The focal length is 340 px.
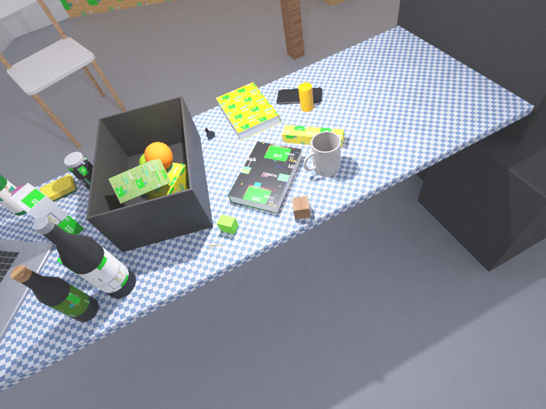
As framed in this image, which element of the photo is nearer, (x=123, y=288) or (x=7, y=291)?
(x=123, y=288)

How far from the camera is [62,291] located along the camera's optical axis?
29.38 inches

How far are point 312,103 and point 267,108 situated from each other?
149mm

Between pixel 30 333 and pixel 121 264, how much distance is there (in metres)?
0.29

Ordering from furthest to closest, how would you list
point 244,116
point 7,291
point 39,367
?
point 244,116 > point 7,291 > point 39,367

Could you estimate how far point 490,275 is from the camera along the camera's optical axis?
1.40 meters

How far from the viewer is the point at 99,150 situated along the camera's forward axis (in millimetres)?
970

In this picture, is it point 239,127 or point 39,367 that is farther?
point 239,127

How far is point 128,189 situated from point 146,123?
286mm

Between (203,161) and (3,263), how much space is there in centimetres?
63.4

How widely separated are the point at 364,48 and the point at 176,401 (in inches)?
60.29

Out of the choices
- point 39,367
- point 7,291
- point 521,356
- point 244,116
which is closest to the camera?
point 39,367

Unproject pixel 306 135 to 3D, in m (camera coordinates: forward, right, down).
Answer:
(1.044, 0.103, -0.209)

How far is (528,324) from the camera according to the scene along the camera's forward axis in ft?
4.17

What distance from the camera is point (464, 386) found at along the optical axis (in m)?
1.19

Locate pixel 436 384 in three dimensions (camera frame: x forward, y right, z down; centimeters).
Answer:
(121.1, 57.7, 63.5)

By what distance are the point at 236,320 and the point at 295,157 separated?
2.638 feet

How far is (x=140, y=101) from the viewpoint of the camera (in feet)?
8.16

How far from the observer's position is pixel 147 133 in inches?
43.65

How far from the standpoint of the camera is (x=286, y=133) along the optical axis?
1064mm

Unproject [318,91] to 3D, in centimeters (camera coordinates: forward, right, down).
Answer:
(120.4, 15.9, -39.9)

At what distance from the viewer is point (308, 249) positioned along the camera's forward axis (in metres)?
1.59
